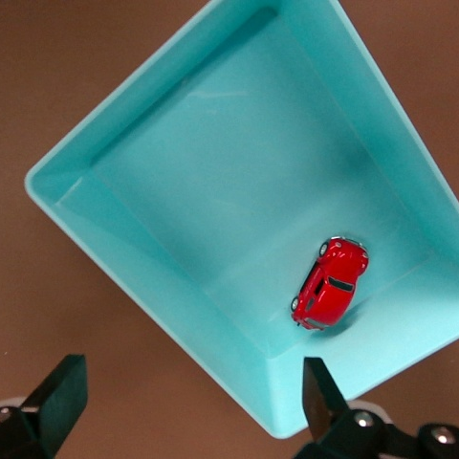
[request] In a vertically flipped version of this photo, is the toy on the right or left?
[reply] right
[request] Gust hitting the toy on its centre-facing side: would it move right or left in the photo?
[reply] right
